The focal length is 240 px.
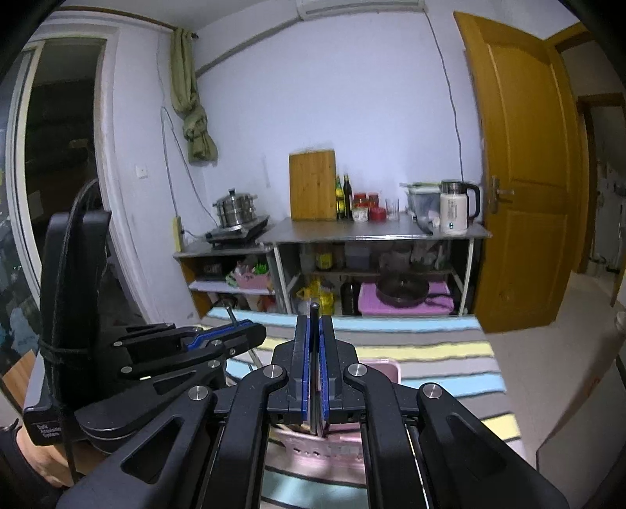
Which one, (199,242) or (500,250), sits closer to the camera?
(500,250)

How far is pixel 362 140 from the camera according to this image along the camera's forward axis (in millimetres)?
1317

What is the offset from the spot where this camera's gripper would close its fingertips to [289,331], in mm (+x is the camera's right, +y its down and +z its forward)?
(-56, 131, 441)

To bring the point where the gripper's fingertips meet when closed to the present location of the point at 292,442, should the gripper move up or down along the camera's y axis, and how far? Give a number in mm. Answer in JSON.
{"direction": "down", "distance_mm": 187}

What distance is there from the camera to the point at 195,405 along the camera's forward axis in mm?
58

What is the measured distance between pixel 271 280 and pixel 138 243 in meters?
0.843

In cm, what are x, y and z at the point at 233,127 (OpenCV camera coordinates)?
(-56.3, -97.1, 147.2)

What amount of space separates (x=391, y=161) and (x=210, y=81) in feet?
4.851

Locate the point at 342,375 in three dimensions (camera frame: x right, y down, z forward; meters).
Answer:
(0.011, 0.041, 0.079)

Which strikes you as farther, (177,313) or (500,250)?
(177,313)

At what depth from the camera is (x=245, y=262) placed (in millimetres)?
1397

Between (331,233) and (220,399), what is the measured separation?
3.824ft

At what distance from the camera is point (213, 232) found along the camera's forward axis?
1349mm

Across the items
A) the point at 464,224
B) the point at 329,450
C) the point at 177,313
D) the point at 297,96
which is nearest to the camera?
the point at 329,450

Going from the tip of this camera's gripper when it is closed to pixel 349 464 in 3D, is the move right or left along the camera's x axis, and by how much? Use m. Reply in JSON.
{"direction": "right", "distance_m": 0.050}

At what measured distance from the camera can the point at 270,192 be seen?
1603mm

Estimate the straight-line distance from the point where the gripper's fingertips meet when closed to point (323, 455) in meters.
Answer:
0.244

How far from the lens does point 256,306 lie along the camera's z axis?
169.5cm

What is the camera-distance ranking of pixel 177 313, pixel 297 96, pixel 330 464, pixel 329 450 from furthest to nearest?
pixel 177 313, pixel 297 96, pixel 330 464, pixel 329 450

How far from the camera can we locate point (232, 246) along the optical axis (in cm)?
130.6

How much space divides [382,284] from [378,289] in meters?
0.045

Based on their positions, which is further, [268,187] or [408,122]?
[268,187]

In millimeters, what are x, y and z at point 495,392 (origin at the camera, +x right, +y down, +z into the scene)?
(313, 221, 274)

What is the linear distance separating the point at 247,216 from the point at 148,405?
142.6 cm

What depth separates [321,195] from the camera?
145.6 cm

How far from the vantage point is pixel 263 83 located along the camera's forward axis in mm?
1293

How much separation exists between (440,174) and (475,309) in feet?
2.788
